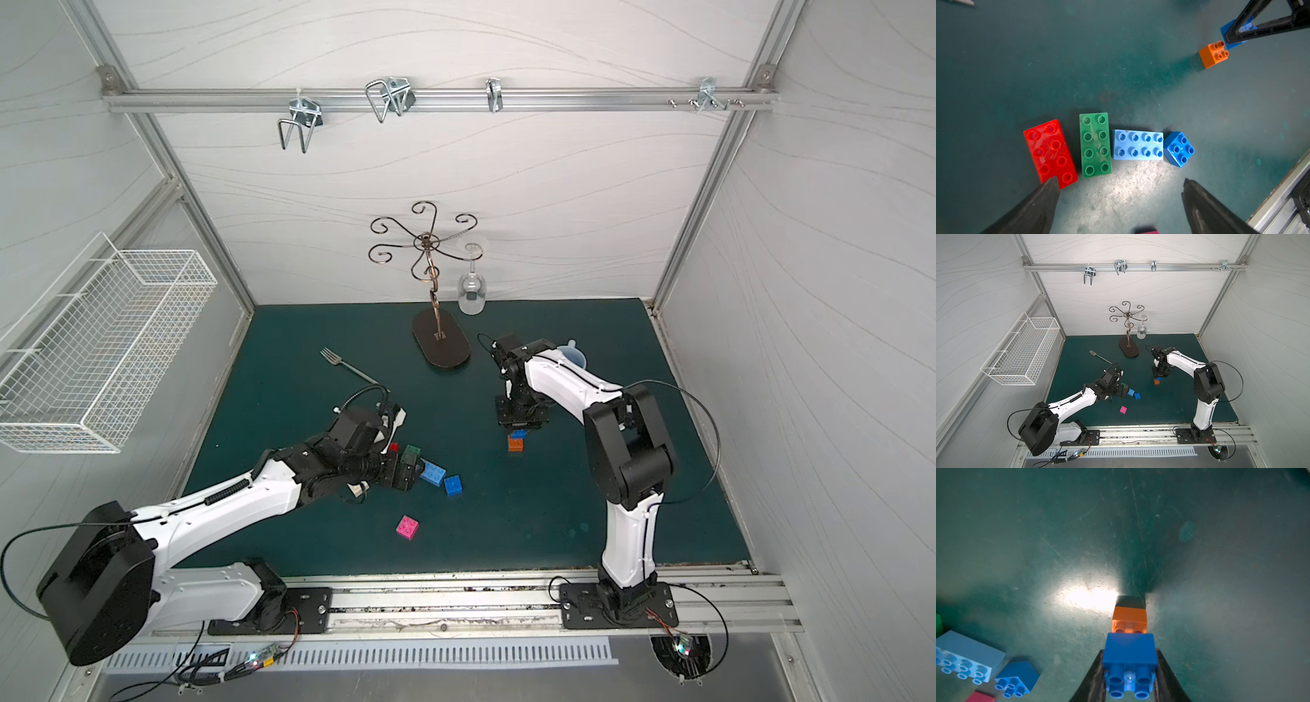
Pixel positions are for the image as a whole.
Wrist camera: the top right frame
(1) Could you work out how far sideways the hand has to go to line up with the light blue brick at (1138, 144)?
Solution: right: 2 centimetres
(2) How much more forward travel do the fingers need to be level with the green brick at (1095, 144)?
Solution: 5 centimetres
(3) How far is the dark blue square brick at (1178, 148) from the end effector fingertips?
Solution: 10 centimetres
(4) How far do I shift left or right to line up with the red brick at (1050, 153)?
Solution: left: 7 centimetres
